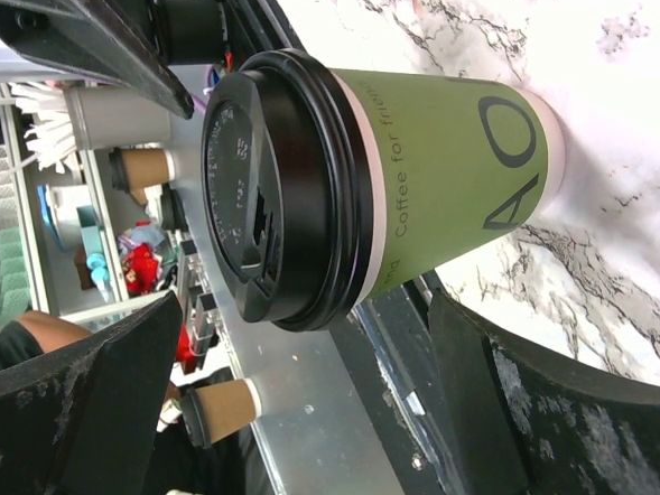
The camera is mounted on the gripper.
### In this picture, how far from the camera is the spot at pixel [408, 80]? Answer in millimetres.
143 mm

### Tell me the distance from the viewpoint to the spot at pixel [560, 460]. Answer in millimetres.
70 mm

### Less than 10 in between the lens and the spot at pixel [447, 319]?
Yes

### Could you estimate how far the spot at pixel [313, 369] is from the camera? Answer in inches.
17.7 in

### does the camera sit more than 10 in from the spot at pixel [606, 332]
No

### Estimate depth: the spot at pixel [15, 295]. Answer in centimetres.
203.1 cm

